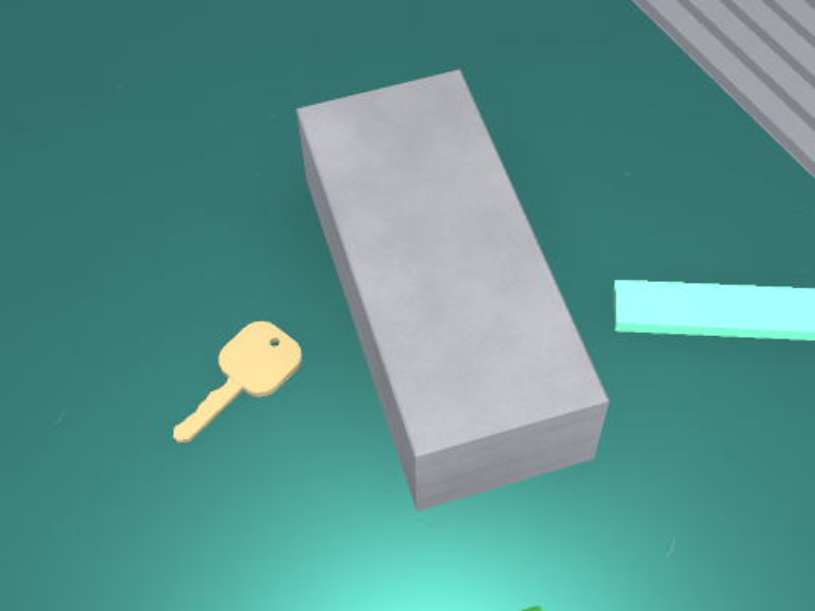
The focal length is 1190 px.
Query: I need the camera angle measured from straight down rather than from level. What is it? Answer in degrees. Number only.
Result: 32
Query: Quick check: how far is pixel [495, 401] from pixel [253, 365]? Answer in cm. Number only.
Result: 10.9
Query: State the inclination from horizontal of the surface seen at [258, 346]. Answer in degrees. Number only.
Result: 0
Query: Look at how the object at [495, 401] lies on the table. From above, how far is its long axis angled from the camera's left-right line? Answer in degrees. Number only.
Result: 73
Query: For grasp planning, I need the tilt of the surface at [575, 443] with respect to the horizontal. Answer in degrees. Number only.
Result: 90
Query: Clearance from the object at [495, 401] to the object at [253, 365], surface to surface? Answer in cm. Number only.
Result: 2.3
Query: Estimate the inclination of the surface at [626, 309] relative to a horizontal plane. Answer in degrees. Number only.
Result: 0
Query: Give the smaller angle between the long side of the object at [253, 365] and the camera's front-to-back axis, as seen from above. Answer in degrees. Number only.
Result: 42
